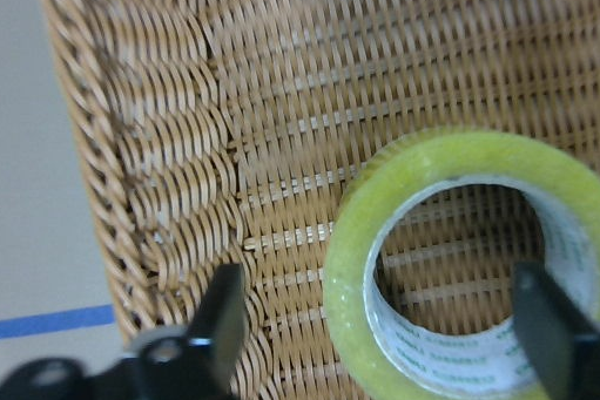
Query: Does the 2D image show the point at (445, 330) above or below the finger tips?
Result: below
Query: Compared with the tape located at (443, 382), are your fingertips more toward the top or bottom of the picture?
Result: top
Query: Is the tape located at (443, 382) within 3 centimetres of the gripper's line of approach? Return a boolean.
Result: false
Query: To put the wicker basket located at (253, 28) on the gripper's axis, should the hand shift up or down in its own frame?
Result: up
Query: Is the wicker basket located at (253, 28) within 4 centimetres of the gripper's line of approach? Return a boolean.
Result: false
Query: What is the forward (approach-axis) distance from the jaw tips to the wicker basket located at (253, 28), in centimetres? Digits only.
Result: 8.1
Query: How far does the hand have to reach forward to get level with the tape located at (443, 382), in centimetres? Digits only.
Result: 1.3
